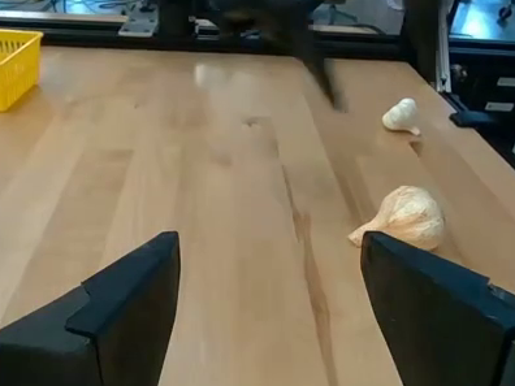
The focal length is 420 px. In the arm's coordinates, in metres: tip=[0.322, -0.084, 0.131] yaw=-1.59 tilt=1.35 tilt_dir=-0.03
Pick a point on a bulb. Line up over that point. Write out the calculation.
Bulb: pixel (406, 215)
Where the gripper would land: below the image
Gap right in the image ≈ 0.116 m
Gap up in the image ≈ 0.154 m
Image right, in the arm's axes = (cos(yaw), sin(yaw)) = (cos(-1.59), sin(-1.59)) = (-0.019, -1.000)
Image up, in the arm's axes = (-sin(yaw), cos(yaw)) = (1.000, -0.019)
Move = gap right * image right + gap up * image up = 0.116 * (-0.019, -1.000) + 0.154 * (1.000, -0.019) = (0.152, -0.119) m
Goal = tip + move = (0.322, -0.084) + (0.152, -0.119) = (0.474, -0.203) m
Distance to move = sqrt(0.152^2 + (-0.119)^2) = 0.193 m
Lined up before moving (within 0.02 m)? 0.193 >= 0.02, so no
